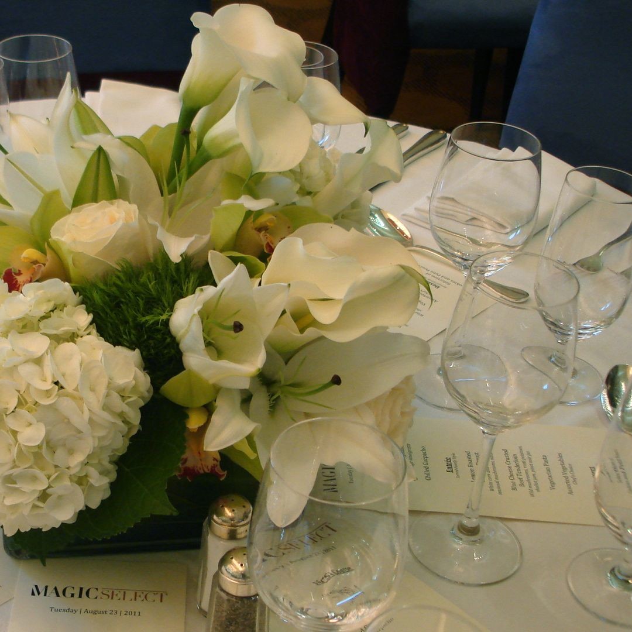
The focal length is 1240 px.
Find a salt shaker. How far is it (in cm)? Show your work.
Location: (221, 539)
Opposite edges: (198, 608), (238, 494)
Apparent span = sqrt((238 - 198)^2 + (608 - 494)^2) = 121 px
Actual span: about 6.8 cm
Distance = focal length * actual span / apparent span = 1240 * 6.8 / 121 = 69.7 cm
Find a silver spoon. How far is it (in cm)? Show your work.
Location: (406, 240)
Opposite edges: (370, 215), (524, 301)
Apparent span = sqrt((524 - 370)^2 + (301 - 215)^2) = 176 px
Actual span: about 14.8 cm
Distance = focal length * actual span / apparent span = 1240 * 14.8 / 176 = 104.3 cm
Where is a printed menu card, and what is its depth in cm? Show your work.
Location: (100, 596)
Opposite edges: (14, 598), (185, 594)
Apparent span = sqrt((185 - 14)^2 + (598 - 594)^2) = 171 px
Actual span: about 10.2 cm
Distance = focal length * actual span / apparent span = 1240 * 10.2 / 171 = 74.0 cm
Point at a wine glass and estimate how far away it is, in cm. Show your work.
Location: (497, 396)
Opposite edges: (459, 583), (529, 254)
Apparent span = sqrt((529 - 459)^2 + (583 - 254)^2) = 336 px
Actual span: about 20.3 cm
Distance = focal length * actual span / apparent span = 1240 * 20.3 / 336 = 74.9 cm
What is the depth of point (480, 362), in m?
0.751
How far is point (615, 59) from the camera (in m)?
1.310
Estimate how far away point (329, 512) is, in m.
0.624
